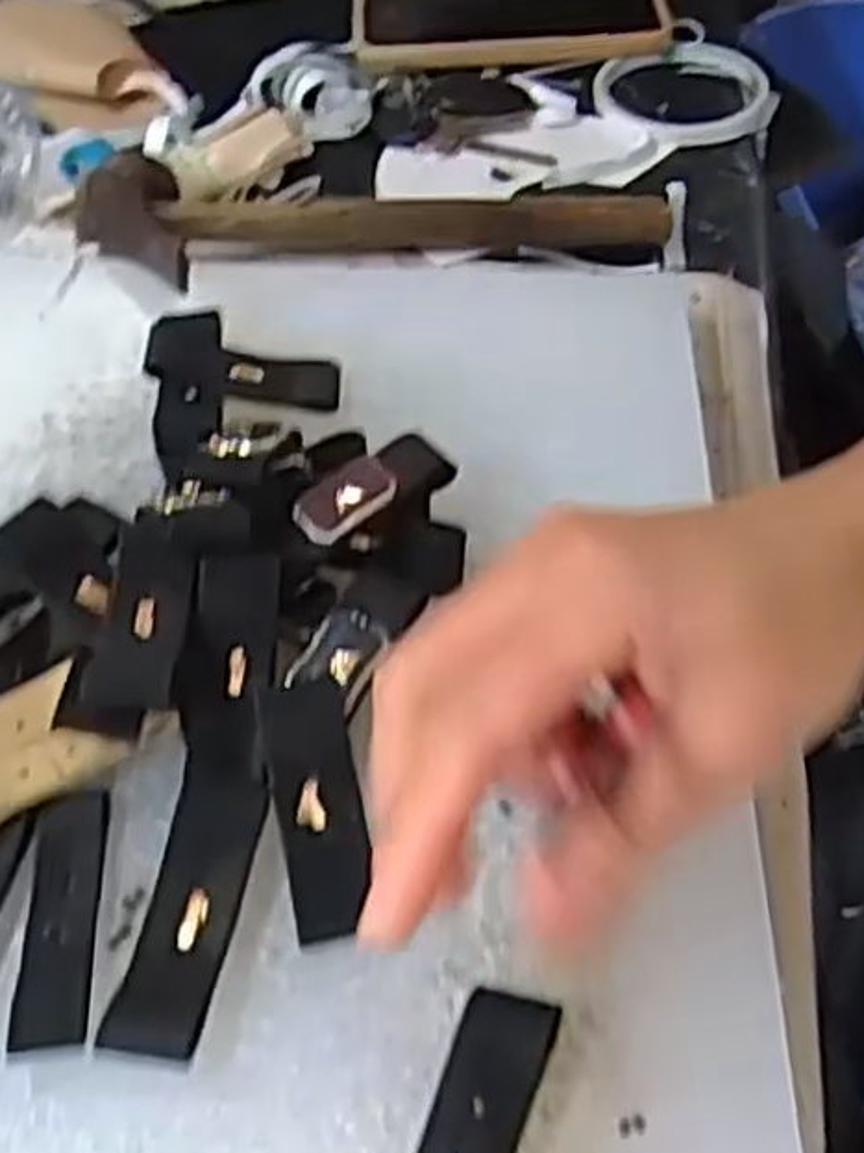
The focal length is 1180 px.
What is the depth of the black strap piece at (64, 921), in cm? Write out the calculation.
Edges: (74, 793), (46, 1049)
Actual size ≈ 5.9 cm
Apparent size = √((74 - 46)² + (1049 - 793)²) = 258 px
Distance = focal length × actual size / apparent size = 1180 × 5.9 / 258 = 27.0 cm
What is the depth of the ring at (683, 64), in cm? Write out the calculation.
Edges: (594, 110), (775, 93)
Actual size ≈ 9.2 cm
Apparent size = √((775 - 594)² + (110 - 93)²) = 182 px
Distance = focal length × actual size / apparent size = 1180 × 9.2 / 182 = 59.6 cm
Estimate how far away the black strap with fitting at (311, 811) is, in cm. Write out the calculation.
Edges: (298, 681), (343, 937)
Actual size ≈ 6.3 cm
Apparent size = √((343 - 298)² + (937 - 681)²) = 260 px
Distance = focal length × actual size / apparent size = 1180 × 6.3 / 260 = 28.6 cm
